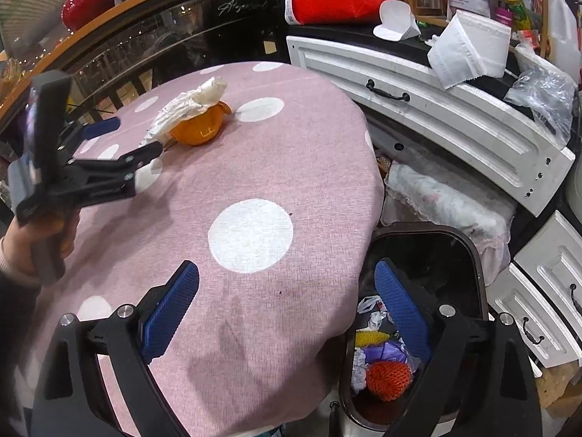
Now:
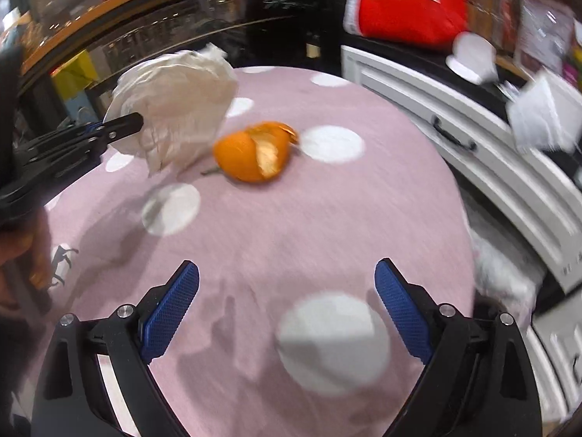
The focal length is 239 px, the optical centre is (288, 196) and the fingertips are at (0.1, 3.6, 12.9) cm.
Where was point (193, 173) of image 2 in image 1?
[162, 153]
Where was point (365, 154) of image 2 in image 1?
[284, 111]
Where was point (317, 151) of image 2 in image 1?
[246, 116]
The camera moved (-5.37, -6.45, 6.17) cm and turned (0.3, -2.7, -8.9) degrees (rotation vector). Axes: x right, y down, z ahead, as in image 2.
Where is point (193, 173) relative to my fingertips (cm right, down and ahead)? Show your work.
Same point in image 1: (162, 153)
Lens distortion: too large to triangulate
Depth ≈ 25.0 cm
Right of the camera ≈ -10.5 cm
Down from the camera ≈ -2.6 cm
From the fingertips = (right, down, depth) - fingertips = (-10.5, -2.6, 25.0) - (0.1, 3.6, 12.9) = (-10.6, -6.2, 12.1) cm
Between the fingers? no
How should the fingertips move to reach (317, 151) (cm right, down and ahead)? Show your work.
Same point in image 1: (246, 116)
Lens distortion: small
Corrected for the turn = (246, 116) rotated by (-0.3, 2.7, 8.9) degrees = (270, 113)
Shift in x = 270 - 317 = -47 px
Pixels from centre = 270 - 288 = -18 px
Depth = (focal length × move right - pixels from centre × move ahead) / shift = (239 × (-5.37) - (-18) × 6.17) / (-47) = (-1283.43 - (-111.06)) / (-47) = -1172.37 / (-47) = 24.9 cm
Right of the camera = (x - centre x) × depth / focal length = (317 - 288) × 24.9 / 239 = 3.0 cm
Down from the camera = (y - centre y) × depth / focal length = (151 - 196) × 24.9 / 239 = -4.7 cm
From the fingertips = (right, down, depth) - fingertips = (3.0, -4.7, 24.9) - (0.1, 3.6, 12.9) = (2.9, -8.3, 12.0) cm
Between the fingers? no
